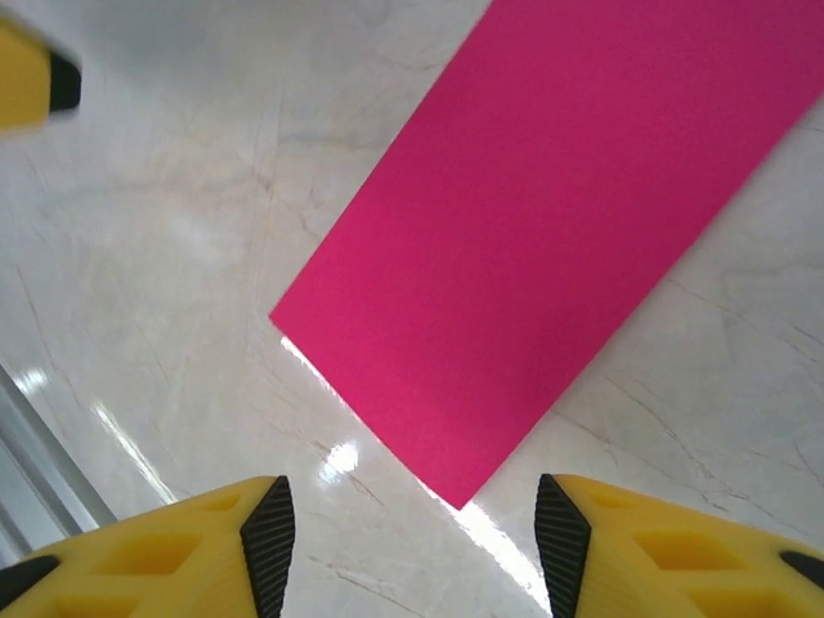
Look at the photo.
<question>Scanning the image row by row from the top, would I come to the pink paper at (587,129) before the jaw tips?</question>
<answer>yes</answer>
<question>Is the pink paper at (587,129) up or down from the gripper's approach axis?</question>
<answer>up</answer>
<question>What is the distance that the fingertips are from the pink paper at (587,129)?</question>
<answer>~118 mm</answer>
